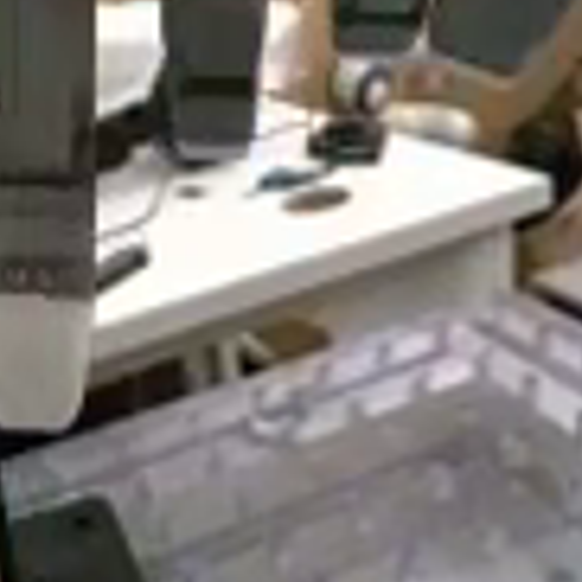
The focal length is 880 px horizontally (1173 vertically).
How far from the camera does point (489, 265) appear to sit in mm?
701

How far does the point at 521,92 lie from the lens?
3.059 metres

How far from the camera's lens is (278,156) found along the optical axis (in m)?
0.881

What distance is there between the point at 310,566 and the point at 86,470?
0.295 ft

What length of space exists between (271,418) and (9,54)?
0.166 m

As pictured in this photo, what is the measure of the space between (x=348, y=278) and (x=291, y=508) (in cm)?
41.1

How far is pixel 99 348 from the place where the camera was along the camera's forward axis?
58.3cm

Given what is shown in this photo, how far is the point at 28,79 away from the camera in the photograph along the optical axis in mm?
150

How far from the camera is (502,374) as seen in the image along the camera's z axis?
0.304 metres

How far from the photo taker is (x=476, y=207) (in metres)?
0.688

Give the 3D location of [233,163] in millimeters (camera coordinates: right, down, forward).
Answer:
(-60, -97, 896)

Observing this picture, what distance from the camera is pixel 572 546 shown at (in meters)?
0.223

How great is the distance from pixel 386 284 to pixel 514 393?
15.58 inches

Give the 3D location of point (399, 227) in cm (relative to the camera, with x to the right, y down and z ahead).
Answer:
(7.7, -3.4, 66.6)

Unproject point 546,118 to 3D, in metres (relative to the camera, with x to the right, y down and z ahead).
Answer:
(0.821, -0.420, 3.056)

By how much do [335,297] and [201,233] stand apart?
122mm

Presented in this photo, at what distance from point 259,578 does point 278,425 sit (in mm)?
72

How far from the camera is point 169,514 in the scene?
0.832ft
